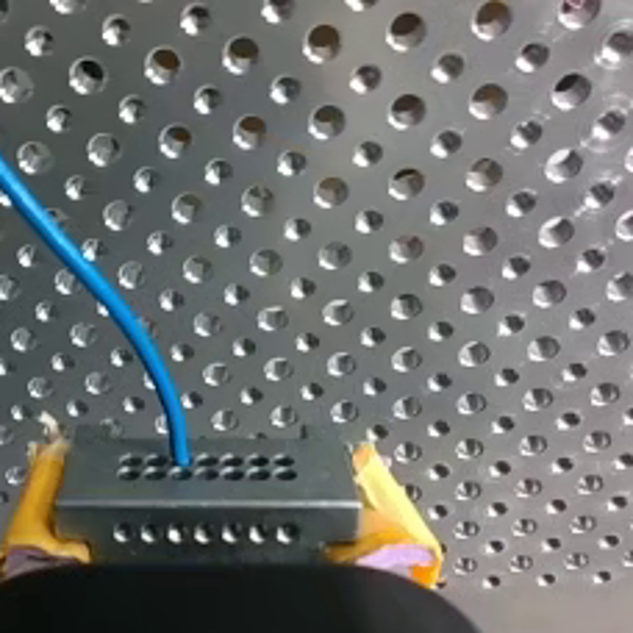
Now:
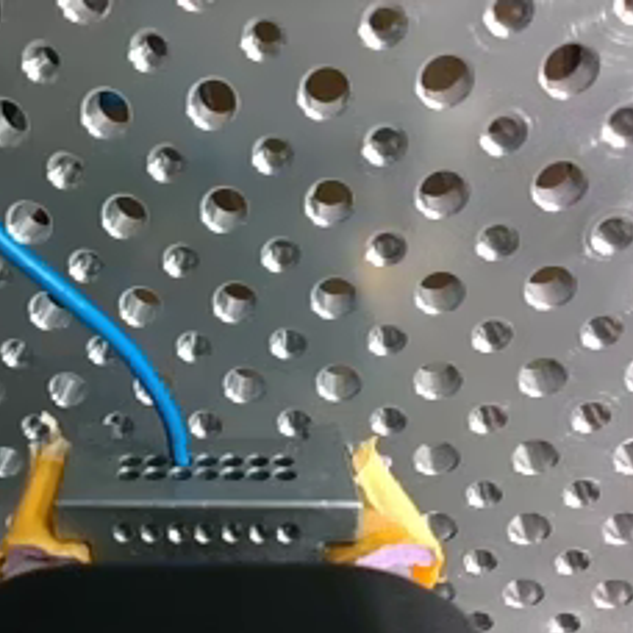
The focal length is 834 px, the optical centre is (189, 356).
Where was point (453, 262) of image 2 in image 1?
[414, 3]
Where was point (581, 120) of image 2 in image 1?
out of view
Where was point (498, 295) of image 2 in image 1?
[450, 31]
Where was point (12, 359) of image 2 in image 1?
[55, 126]
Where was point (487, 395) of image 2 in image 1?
[444, 122]
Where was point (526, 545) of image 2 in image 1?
[478, 256]
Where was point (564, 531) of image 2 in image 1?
[508, 240]
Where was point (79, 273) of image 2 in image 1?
[109, 40]
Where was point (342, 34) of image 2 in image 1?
out of view
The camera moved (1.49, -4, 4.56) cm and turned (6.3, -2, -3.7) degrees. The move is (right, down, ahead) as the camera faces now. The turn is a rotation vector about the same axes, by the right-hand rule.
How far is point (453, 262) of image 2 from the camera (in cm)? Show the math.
In image 1: (414, 3)
Lens distortion: small
With the camera's turn undone = (414, 3) rotated by (-6.3, 2, 3.7) degrees = (455, 119)
Parallax in y = 119 - 262 = -143 px
Pixels from centre = 119 - 356 = -237 px
Depth = (focal length × move down - pixels from centre × move ahead) / parallax = (834 × (-4) - (-237) × 4.56) / (-143) = (-3336 - (-1080.72)) / (-143) = -2255.28 / (-143) = 15.8 cm
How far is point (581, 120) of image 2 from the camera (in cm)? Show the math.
In image 1: out of view, so can't triangulate
Estimated depth ≈ 14.4 cm
